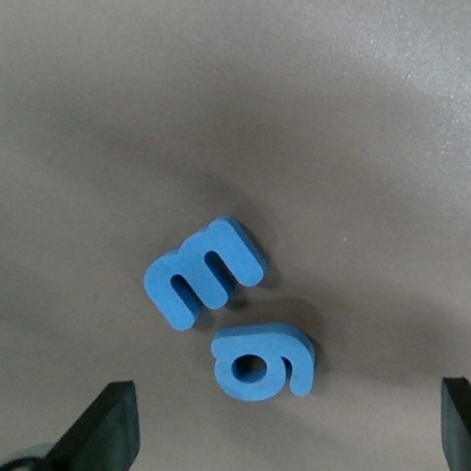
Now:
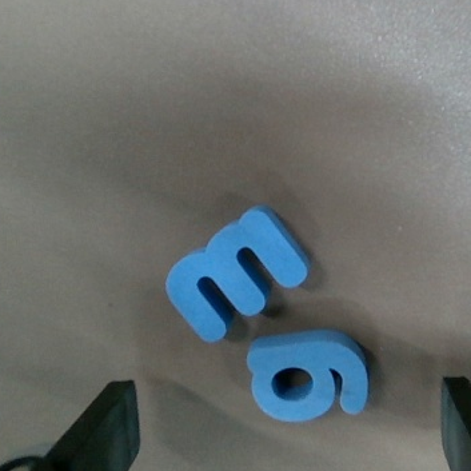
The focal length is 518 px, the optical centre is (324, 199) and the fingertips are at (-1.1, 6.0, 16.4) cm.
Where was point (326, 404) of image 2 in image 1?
[277, 387]
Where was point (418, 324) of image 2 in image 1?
[368, 316]
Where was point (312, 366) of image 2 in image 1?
[267, 354]
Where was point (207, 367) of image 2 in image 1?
[177, 352]
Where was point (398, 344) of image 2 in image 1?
[346, 335]
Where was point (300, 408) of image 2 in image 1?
[256, 390]
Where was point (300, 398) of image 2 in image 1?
[256, 381]
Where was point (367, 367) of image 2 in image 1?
[314, 356]
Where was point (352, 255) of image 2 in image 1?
[311, 256]
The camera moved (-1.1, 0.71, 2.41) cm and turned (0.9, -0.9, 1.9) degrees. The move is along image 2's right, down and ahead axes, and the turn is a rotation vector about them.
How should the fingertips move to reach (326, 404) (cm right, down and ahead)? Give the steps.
In image 1: (277, 387)
Lens distortion: small
Corrected for the turn = (277, 387) rotated by (-0.9, 0.9, -1.9) degrees = (291, 397)
Disparity in x = 291 - 326 = -35 px
Pixels from centre = 291 - 324 = -33 px
Depth = (focal length * move right - pixels from centre * move ahead) / disparity = (518 * (-1.1) - (-33) * 2.41) / (-35) = (-569.8 - (-79.53)) / (-35) = -490.27 / (-35) = 14.0 cm
Right of the camera = (x - centre x) * depth / focal length = (326 - 324) * 14.0 / 518 = 0.1 cm
Down from the camera = (y - centre y) * depth / focal length = (404 - 199) * 14.0 / 518 = 5.5 cm
Offset = (right, down, depth) - fingertips = (0.1, 5.5, 14.0) - (-1.1, 6.0, 16.4) = (1.2, -0.5, -2.4) cm
Would the fingertips close on that exact spot? yes
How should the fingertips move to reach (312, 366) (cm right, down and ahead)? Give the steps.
In image 1: (267, 354)
Lens distortion: small
Corrected for the turn = (267, 354) rotated by (-0.9, 0.9, -1.9) degrees = (280, 364)
Disparity in x = 280 - 312 = -32 px
Pixels from centre = 280 - 324 = -44 px
Depth = (focal length * move right - pixels from centre * move ahead) / disparity = (518 * (-1.1) - (-44) * 2.41) / (-32) = (-569.8 - (-106.04)) / (-32) = -463.76 / (-32) = 14.5 cm
Right of the camera = (x - centre x) * depth / focal length = (312 - 324) * 14.5 / 518 = -0.3 cm
Down from the camera = (y - centre y) * depth / focal length = (366 - 199) * 14.5 / 518 = 4.7 cm
Offset = (right, down, depth) - fingertips = (-0.3, 4.7, 14.5) - (-1.1, 6.0, 16.4) = (0.8, -1.3, -1.9) cm
Would the fingertips close on that exact spot? maybe
